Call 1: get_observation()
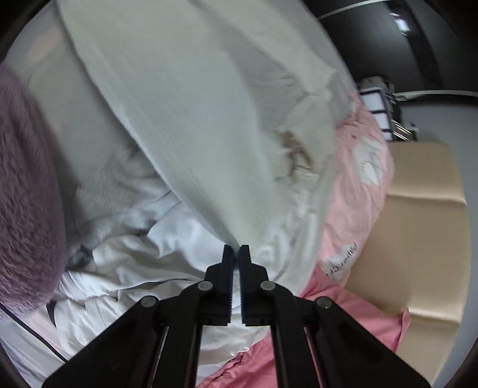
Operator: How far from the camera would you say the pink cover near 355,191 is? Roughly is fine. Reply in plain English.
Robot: The range from the camera to the pink cover near 355,191 is 420 millimetres.
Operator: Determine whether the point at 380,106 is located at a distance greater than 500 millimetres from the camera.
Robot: Yes
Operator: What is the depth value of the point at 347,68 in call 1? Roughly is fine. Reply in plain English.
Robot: The range from the camera to the point at 347,68 in call 1 is 565 millimetres.
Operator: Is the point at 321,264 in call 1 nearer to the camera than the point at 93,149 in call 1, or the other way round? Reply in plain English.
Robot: Out of the point at 93,149 in call 1 and the point at 321,264 in call 1, closest to the camera is the point at 93,149 in call 1.
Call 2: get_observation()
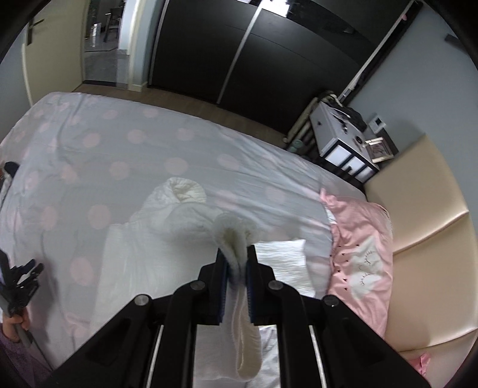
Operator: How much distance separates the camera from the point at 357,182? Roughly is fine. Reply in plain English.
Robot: The camera sees the point at 357,182 at a depth of 896 millimetres.
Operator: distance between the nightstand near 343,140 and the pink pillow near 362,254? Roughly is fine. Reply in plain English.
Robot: The distance of the nightstand near 343,140 from the pink pillow near 362,254 is about 542 millimetres.
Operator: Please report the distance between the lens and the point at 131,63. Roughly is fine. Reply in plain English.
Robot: The range from the camera to the point at 131,63 is 1006 millimetres.
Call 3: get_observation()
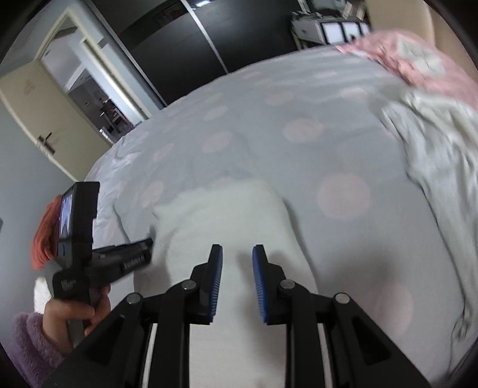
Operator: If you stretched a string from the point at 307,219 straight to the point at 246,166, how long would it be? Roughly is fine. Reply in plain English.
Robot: distance from the point at 307,219 to the point at 246,166 is roughly 132 millimetres
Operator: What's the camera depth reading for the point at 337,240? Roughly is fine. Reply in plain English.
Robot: From where the picture was taken, the point at 337,240 is about 171 millimetres away.
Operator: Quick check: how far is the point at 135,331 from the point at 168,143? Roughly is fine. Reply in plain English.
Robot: The actual distance between the point at 135,331 and the point at 168,143 is close to 491 millimetres.
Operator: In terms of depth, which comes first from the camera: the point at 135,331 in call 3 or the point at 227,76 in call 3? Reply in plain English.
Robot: When the point at 135,331 in call 3 and the point at 227,76 in call 3 are compared by distance to the camera, the closer is the point at 135,331 in call 3.
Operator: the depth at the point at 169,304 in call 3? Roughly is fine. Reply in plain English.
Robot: The range from the camera to the point at 169,304 in call 3 is 63 millimetres.
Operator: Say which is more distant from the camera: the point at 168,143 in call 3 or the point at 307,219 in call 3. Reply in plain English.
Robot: Of the point at 168,143 in call 3 and the point at 307,219 in call 3, the more distant from the viewpoint is the point at 168,143 in call 3.
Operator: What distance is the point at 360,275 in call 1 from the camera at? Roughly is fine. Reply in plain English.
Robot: The point at 360,275 in call 1 has a depth from the camera of 425 millimetres.
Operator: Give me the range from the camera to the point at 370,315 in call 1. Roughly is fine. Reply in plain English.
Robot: Along the camera's viewing axis, the point at 370,315 in call 1 is 251 millimetres out.
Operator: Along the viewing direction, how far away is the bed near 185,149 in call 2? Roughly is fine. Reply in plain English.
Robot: The distance between the camera and the bed near 185,149 in call 2 comes out to 568 millimetres.
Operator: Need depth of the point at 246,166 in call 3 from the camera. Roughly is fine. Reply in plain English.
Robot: From the lens, the point at 246,166 in call 3 is about 285 millimetres away.
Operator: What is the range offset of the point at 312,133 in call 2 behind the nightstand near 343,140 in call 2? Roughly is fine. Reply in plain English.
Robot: Along the optical axis, the point at 312,133 in call 2 lies beyond the nightstand near 343,140 in call 2 by 317 millimetres.
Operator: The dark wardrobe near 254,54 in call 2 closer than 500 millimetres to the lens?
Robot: No
